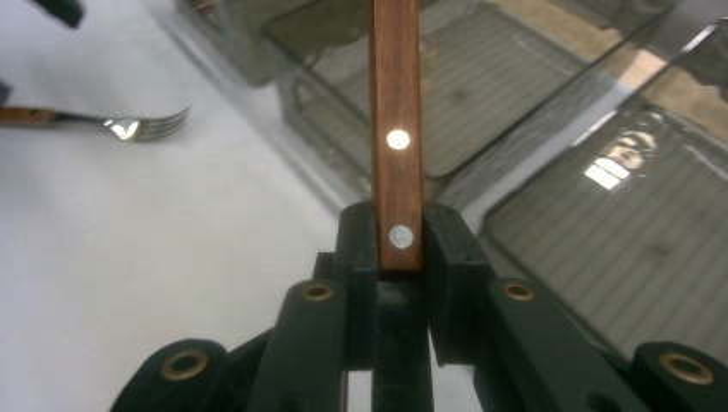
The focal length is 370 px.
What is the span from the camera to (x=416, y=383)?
0.268 ft

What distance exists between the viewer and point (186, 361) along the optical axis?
5.8cm

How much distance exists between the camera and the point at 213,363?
5.7 centimetres

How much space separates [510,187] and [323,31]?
17.3 centimetres

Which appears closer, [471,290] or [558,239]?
[471,290]

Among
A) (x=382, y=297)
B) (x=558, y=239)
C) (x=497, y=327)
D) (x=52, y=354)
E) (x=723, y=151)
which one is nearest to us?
(x=497, y=327)

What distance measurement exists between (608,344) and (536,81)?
0.218 m

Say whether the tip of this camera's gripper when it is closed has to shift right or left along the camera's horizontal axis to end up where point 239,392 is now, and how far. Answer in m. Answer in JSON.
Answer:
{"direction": "left", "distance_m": 0.029}

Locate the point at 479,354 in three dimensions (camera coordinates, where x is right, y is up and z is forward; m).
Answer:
(0.023, -0.029, 0.073)

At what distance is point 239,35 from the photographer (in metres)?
0.267

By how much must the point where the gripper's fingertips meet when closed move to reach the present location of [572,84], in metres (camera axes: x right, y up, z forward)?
(0.114, 0.078, 0.105)

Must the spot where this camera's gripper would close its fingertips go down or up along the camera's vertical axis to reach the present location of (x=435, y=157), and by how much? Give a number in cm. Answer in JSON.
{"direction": "up", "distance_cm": 4.3}

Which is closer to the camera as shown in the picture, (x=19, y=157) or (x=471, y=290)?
(x=471, y=290)

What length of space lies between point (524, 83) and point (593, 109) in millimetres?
59

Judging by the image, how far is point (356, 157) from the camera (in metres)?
0.225

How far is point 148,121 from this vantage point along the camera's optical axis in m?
0.282

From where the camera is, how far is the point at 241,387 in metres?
0.062

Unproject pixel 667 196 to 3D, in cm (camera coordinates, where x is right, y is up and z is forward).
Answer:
(22.0, 0.7, 26.8)

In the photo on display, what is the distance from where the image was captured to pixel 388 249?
0.285 feet

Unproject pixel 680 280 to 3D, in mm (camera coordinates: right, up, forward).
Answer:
(201, -47, 235)

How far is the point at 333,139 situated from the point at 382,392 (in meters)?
0.178

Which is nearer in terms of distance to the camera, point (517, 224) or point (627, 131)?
point (517, 224)

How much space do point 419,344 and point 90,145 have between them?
0.295m

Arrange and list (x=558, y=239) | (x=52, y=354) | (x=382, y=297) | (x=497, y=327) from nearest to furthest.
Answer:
(x=497, y=327), (x=382, y=297), (x=52, y=354), (x=558, y=239)

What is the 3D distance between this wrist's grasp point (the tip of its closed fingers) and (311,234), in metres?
0.138

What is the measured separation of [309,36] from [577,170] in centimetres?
21.7

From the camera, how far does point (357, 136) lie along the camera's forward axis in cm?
20.7
